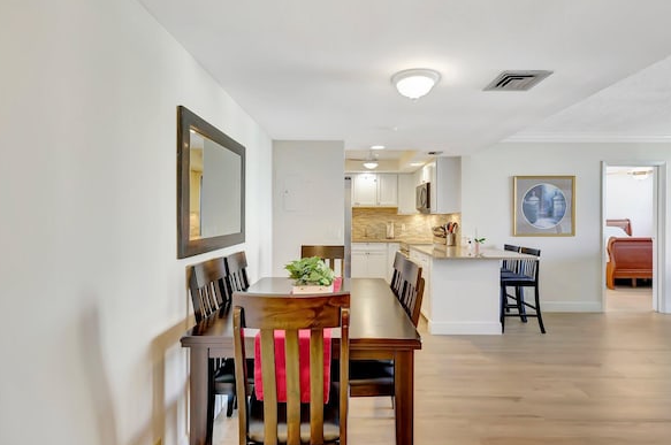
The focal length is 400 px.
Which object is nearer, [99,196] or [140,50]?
[99,196]

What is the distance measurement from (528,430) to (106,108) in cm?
279

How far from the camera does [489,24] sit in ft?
5.83

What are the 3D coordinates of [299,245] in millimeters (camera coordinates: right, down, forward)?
(-408, 265, 4594)

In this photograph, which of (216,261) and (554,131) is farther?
(554,131)

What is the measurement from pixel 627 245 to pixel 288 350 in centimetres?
795

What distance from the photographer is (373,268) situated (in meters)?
7.03

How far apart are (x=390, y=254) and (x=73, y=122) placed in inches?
241

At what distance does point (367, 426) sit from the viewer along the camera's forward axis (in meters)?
2.50

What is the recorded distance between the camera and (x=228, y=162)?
9.21 ft

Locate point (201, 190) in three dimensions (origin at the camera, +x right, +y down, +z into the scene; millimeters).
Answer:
(-762, -184, 2290)

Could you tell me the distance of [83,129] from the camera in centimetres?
128

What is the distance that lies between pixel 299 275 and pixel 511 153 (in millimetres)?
4384

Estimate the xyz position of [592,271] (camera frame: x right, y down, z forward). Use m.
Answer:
(3.52, 0.68, 5.41)

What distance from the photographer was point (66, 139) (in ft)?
3.95

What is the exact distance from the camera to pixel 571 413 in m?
2.63

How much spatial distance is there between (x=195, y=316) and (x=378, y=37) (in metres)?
1.67

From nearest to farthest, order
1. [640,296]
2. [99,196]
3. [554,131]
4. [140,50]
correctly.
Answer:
1. [99,196]
2. [140,50]
3. [554,131]
4. [640,296]

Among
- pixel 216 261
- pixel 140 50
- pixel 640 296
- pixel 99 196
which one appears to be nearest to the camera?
pixel 99 196

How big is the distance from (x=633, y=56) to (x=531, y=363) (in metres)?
2.55

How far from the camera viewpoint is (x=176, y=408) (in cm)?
198

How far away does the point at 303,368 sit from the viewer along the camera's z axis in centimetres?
154
